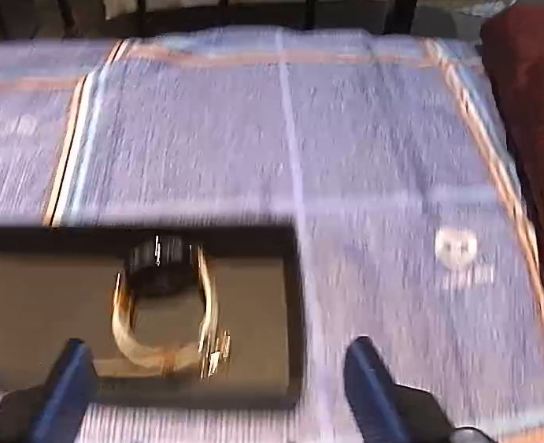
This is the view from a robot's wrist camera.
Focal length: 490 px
the spot at pixel column 61, row 434 depth from viewpoint (cm) ... 9.1
direct distance the spot at pixel column 457, row 48–the spot at pixel column 13, row 234 (cm) ... 41.5
the spot at pixel column 13, row 234-to-spot at pixel column 457, row 48 depth gap (cm) ... 18.2
depth reading for the spot at pixel column 490, row 263 (cm) ... 27.8
the spot at pixel column 147, row 213 to the spot at pixel column 430, row 232 dist (cm) ... 17.9
the spot at pixel column 277, row 189 / the spot at pixel column 61, row 434 distance (cm) ... 23.9
depth to the spot at pixel column 430, row 232 (cm) ... 29.5
estimated depth of the spot at pixel column 277, row 189 (cm) ... 31.5
